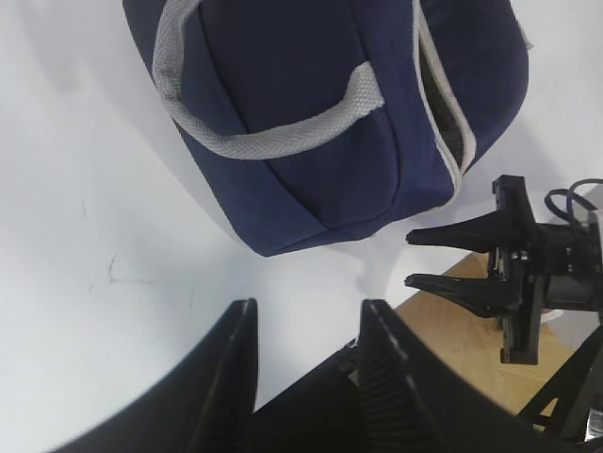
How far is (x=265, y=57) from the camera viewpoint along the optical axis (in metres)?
0.24

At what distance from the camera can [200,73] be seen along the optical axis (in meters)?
0.28

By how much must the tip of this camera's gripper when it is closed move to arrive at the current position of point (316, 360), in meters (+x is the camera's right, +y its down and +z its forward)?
(0.010, 0.098, 0.284)

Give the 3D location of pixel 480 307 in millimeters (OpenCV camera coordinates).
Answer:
(119, 64, 311)

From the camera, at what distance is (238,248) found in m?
0.39

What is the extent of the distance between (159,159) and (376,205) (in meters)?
0.21

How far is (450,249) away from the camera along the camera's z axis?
1.566 ft

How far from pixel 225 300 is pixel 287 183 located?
5.72 inches

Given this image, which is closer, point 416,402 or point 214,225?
point 416,402

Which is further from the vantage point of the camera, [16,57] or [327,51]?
[16,57]

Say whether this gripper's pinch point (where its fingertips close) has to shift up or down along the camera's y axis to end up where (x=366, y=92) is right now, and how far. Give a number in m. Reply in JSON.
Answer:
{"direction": "up", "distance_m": 0.084}

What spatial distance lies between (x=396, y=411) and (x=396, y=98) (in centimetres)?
15.8

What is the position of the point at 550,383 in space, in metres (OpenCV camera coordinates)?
(0.308, 0.213, 0.578)

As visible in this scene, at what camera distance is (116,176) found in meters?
0.36

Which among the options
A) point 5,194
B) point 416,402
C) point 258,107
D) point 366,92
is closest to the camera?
point 416,402

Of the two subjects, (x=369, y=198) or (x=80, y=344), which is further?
(x=80, y=344)

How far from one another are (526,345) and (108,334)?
0.29 meters

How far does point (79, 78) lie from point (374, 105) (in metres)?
0.27

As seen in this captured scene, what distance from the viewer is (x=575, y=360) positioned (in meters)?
0.56

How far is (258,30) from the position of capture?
241 mm

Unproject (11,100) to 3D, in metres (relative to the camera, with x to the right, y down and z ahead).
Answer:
(-0.215, -0.082, 0.347)

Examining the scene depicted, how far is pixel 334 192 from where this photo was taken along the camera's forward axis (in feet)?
0.84

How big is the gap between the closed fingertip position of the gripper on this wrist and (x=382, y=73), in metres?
0.13

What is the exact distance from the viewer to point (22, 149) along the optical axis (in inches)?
13.54

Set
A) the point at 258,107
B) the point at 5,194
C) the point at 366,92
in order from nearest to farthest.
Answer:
1. the point at 366,92
2. the point at 258,107
3. the point at 5,194

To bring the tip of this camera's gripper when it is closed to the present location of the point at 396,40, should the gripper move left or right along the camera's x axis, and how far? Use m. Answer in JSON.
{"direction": "right", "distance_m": 0.041}

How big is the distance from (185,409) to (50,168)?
13.05 inches
